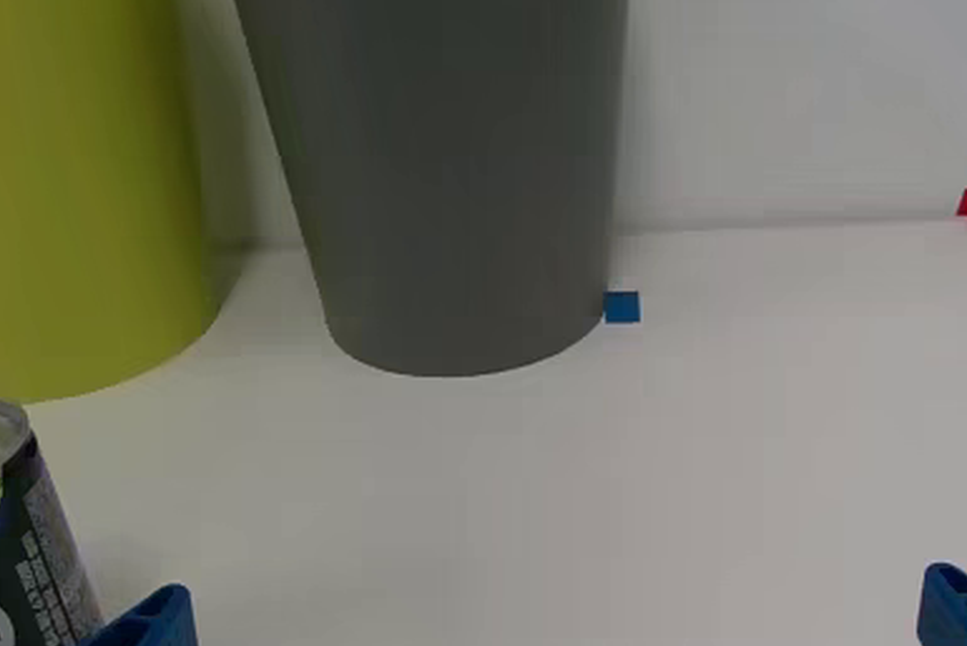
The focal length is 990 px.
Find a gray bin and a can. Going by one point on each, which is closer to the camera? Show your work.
Gray bin: pixel (450, 119), depth: about 42.4 cm
Can: pixel (3, 554), depth: about 27.4 cm
Depths: 27.4 < 42.4
Closer to the camera: can
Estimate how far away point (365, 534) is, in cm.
39.0
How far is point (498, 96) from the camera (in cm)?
42.3
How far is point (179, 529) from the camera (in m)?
0.398
